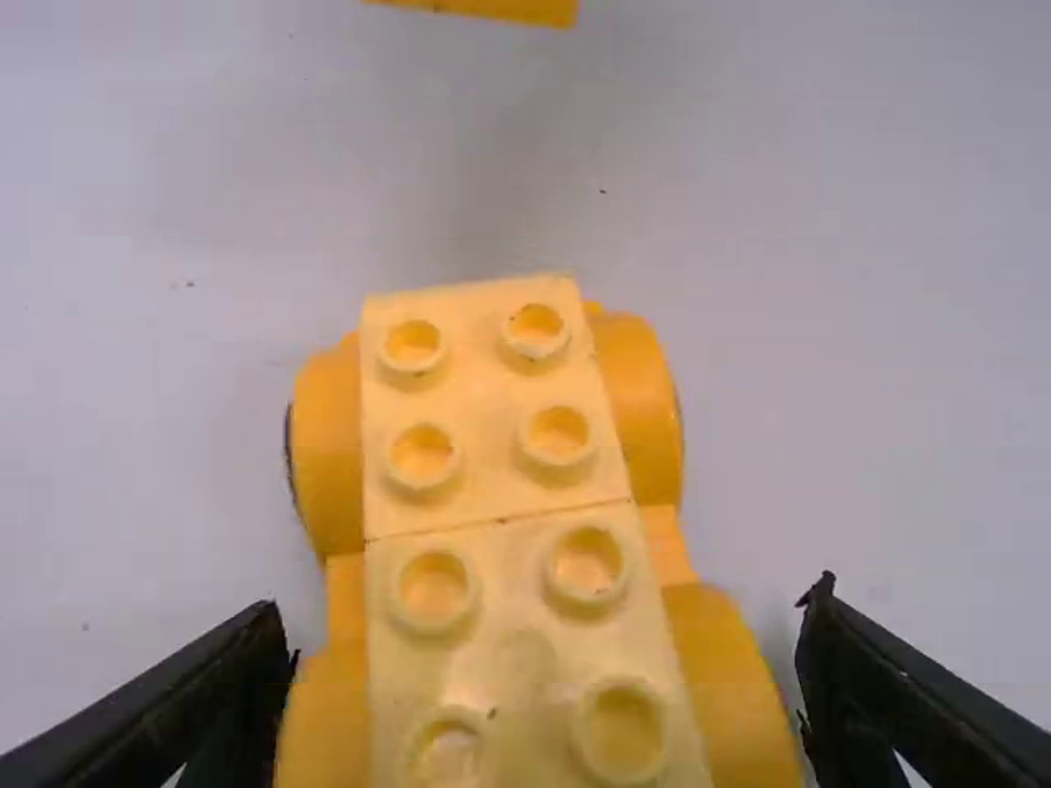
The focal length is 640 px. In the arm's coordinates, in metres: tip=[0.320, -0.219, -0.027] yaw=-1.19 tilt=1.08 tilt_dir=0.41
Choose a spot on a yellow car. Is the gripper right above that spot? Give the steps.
Yellow car: at (511, 517)
Spot straight below the gripper: (542, 632)
Offset right in the image ≈ -0.002 m
Offset up in the image ≈ 0.004 m
Image right, in the arm's axes = (cos(yaw), sin(yaw)) = (cos(-1.19), sin(-1.19)) = (0.372, -0.928)
Image up, in the arm's axes = (-sin(yaw), cos(yaw)) = (0.928, 0.372)
Move = offset right * image right + offset up * image up = -0.002 * (0.372, -0.928) + 0.004 * (0.928, 0.372) = (0.003, 0.003) m
Target = tip + move = (0.320, -0.219) + (0.003, 0.003) = (0.323, -0.216) m
Length of the move = sqrt(0.003^2 + 0.003^2) = 0.004 m
Lined up (within 0.02 m)? 0.004 < 0.02, so yes
